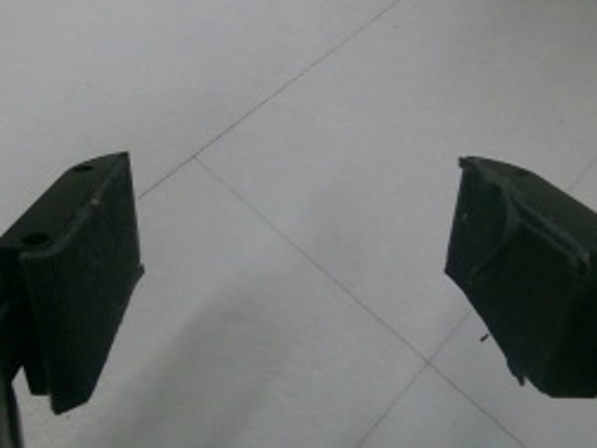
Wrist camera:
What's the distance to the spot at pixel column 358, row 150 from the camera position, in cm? 17.0 cm
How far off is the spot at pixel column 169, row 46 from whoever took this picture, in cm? 18.6 cm
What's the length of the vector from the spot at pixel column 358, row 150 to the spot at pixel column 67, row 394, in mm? 117 mm
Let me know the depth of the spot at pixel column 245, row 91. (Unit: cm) 17.8 cm
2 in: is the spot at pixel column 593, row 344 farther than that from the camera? yes
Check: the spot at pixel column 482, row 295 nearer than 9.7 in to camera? yes
